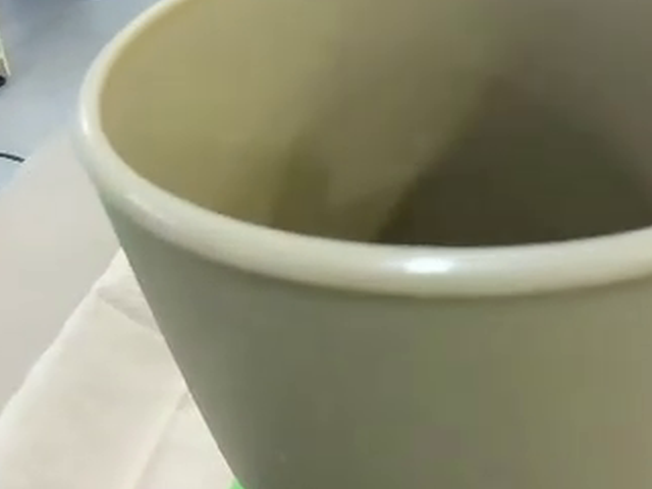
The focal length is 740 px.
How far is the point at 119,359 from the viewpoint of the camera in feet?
0.857

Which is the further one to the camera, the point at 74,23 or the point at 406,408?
the point at 74,23

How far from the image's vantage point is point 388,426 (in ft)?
0.203

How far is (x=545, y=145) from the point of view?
11.6cm

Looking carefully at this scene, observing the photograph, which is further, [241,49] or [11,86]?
[11,86]

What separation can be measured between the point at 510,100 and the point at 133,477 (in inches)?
6.93

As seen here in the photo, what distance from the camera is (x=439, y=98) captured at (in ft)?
0.385

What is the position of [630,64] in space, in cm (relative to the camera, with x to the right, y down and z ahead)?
(4.4, -2.7, 10.1)

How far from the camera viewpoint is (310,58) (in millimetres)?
109

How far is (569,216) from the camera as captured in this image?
11.9 centimetres

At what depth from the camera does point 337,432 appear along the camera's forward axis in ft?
0.212

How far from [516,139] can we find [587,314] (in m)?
0.071

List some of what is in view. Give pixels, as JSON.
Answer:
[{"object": "cup", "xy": [467, 253]}]

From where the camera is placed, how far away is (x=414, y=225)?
129 millimetres

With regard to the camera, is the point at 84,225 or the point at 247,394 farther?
the point at 84,225

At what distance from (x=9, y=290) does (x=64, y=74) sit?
3.020 m

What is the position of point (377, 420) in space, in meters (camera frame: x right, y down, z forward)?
(0.004, 0.015, 0.062)

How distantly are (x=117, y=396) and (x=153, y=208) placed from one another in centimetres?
20.8
